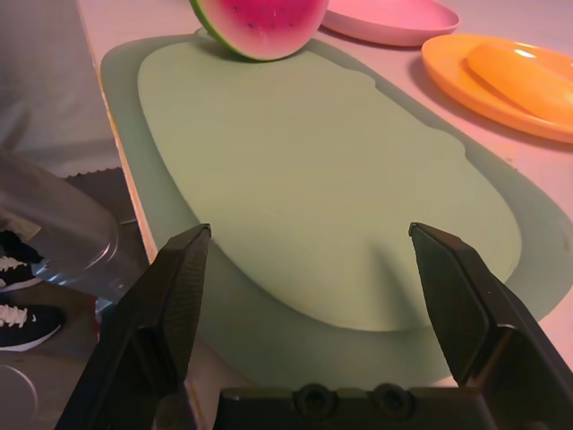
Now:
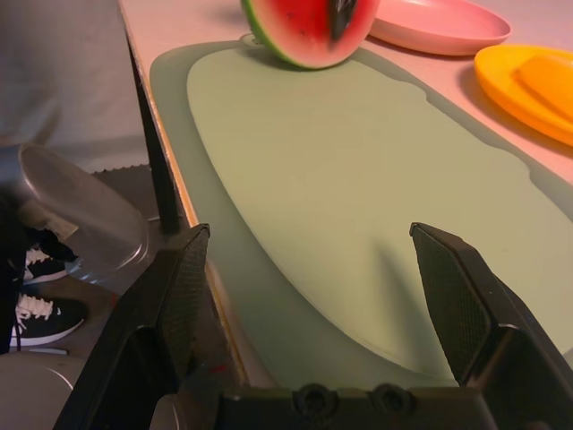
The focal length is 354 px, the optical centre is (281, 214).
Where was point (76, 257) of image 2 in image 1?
[42, 258]
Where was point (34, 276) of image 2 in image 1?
[7, 284]
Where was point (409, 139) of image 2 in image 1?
[355, 124]
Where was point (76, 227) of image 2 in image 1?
[39, 227]
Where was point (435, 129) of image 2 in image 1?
[381, 114]
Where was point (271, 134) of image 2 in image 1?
[219, 123]
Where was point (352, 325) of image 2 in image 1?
[286, 295]
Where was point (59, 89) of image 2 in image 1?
[25, 92]
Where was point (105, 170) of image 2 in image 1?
[79, 174]
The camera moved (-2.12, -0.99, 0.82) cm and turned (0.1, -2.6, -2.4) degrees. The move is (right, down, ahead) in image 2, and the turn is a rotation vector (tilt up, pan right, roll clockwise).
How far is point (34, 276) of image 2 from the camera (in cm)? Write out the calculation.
Same point in image 1: (7, 284)
Lens distortion: small
Corrected for the turn = (7, 284) rotated by (-0.1, 2.6, 2.4) degrees = (29, 271)
Disparity in x = 29 − 34 = -5 px, too small to triangulate
Depth by eye ≈ 88.3 cm
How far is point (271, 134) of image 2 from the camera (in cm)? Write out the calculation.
Same point in image 1: (219, 123)
Lens distortion: small
Corrected for the turn = (219, 123) rotated by (-0.1, 2.6, 2.4) degrees = (239, 122)
Disparity in x = 239 − 271 = -32 px
Pixels from centre = 239 − 281 = -42 px
Depth = (focal length × move right − pixels from centre × move ahead) / disparity = (354 × (-2.12) − (-42) × 0.82) / (-32) = (-750.48 − (-34.44)) / (-32) = -716.04 / (-32) = 22.4 cm
